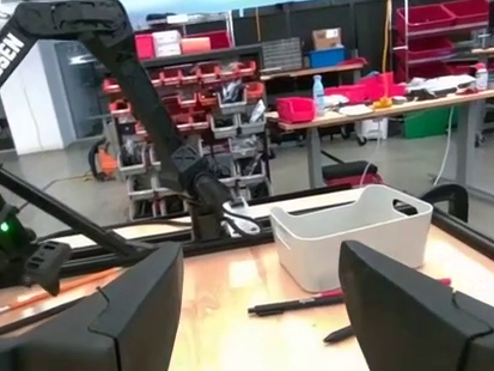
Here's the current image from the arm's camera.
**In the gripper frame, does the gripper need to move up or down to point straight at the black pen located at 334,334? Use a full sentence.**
For pointing at the black pen located at 334,334, the required vertical shift in the gripper's own frame is down.

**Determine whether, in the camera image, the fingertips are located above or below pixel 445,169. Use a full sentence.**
The fingertips appear below pixel 445,169 in the camera image.

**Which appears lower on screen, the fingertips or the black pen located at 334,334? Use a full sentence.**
In the image, the black pen located at 334,334 appears lower than the fingertips.

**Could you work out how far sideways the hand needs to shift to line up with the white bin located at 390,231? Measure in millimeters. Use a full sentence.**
Measured sideways from the fingers, the position of the white bin located at 390,231 is 198 millimeters to the right.

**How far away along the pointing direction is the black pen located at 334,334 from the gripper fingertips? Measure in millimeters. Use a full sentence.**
Moving straight along its axis, the tool tip reaches the level of the black pen located at 334,334 after 235 millimeters.

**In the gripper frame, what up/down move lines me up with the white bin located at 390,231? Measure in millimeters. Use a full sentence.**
The up/down offset of the white bin located at 390,231 from the tool axis, in the end effector's frame, is 160 millimeters down.

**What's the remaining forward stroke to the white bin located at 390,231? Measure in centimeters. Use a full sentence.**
The axial distance from the jaws to the white bin located at 390,231 is 33.8 centimeters.

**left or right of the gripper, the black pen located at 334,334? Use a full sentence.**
The lateral correction needed for the black pen located at 334,334 is to the right.

